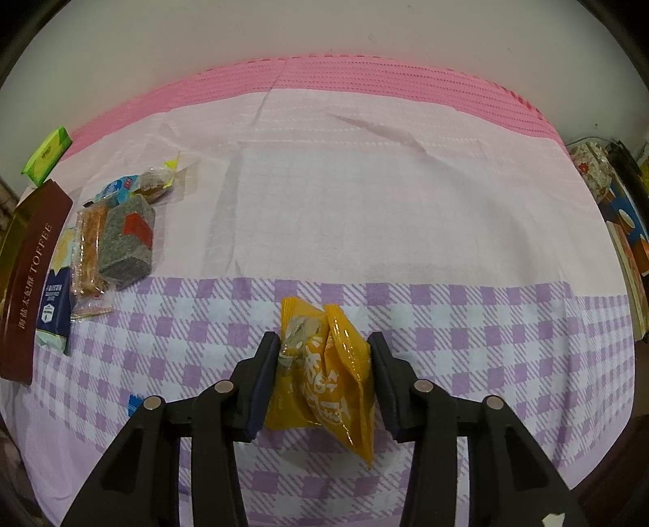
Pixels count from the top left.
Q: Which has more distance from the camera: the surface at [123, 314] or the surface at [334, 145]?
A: The surface at [334, 145].
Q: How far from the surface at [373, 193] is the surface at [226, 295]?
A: About 4.9 in.
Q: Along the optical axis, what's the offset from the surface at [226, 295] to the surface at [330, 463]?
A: About -1.5 in.
